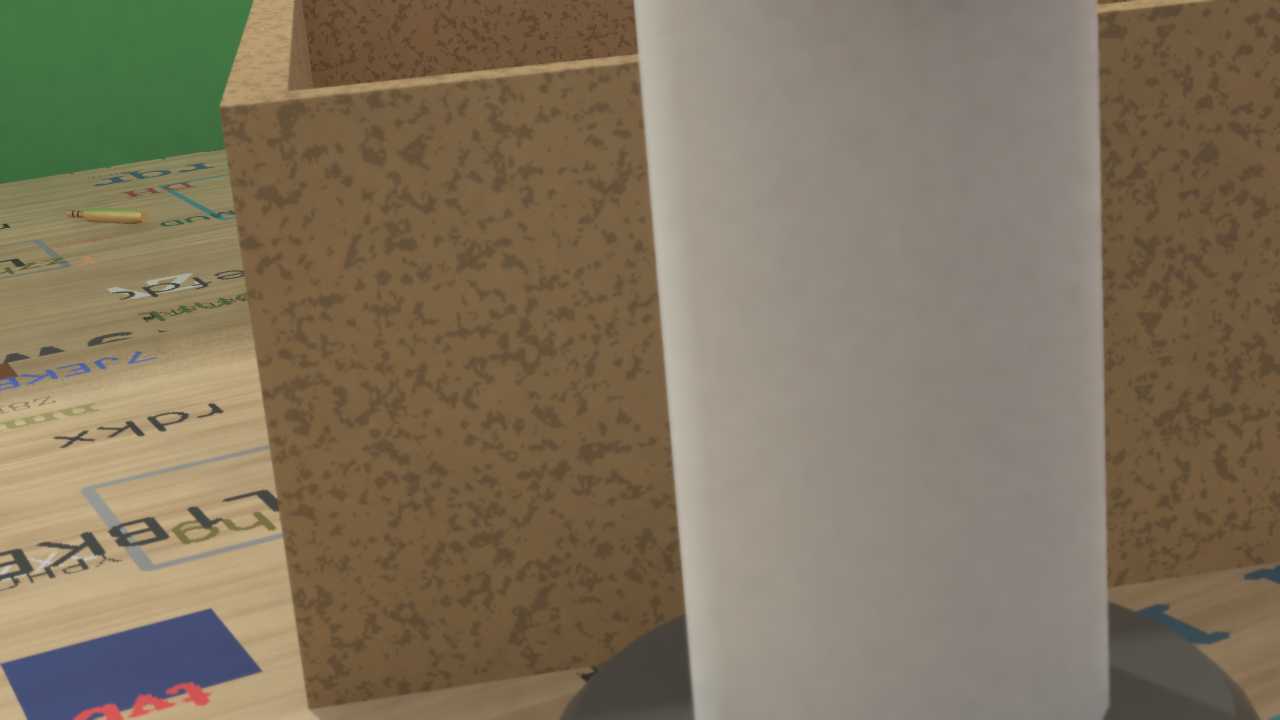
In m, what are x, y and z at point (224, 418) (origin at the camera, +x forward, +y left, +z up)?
(0.568, 0.125, -0.018)

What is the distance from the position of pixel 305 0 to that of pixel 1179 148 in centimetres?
42.4

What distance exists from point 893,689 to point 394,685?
0.154 m

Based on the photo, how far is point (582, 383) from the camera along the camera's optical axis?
365mm

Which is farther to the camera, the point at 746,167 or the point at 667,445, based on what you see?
the point at 667,445

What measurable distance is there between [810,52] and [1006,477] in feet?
0.198

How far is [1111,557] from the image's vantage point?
0.395m

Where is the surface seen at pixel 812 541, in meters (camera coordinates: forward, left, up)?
(0.244, -0.022, -0.023)

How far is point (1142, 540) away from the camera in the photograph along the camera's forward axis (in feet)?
1.296

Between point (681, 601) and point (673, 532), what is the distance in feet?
0.049

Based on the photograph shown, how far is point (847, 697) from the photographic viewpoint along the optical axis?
9.80 inches

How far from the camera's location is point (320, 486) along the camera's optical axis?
0.362 m

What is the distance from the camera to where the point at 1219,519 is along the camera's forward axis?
0.397 metres

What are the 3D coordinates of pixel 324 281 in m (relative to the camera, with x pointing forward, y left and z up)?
(0.351, 0.059, 0.015)

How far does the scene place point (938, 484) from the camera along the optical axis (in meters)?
0.239

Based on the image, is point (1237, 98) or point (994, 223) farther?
point (1237, 98)

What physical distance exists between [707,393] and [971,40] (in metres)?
0.057

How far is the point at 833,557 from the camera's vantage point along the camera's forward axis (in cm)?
24.4

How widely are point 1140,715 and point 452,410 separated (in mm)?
148

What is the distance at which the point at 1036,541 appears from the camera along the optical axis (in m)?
0.247
